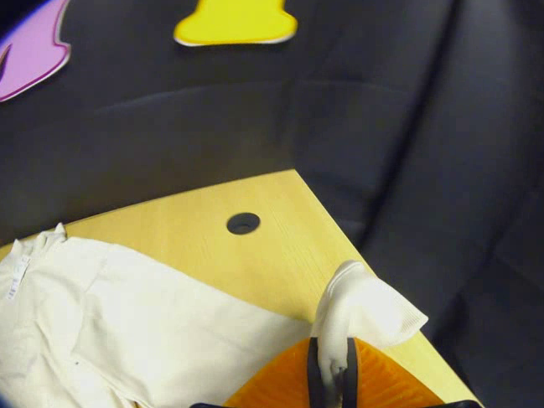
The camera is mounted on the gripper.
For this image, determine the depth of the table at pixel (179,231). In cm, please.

41 cm.

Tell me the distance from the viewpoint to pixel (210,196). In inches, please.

19 in.

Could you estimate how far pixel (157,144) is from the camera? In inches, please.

16 in.

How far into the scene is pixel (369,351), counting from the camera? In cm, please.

11 cm.

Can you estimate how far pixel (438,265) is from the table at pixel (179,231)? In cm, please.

57 cm.

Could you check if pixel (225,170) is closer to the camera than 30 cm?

No.

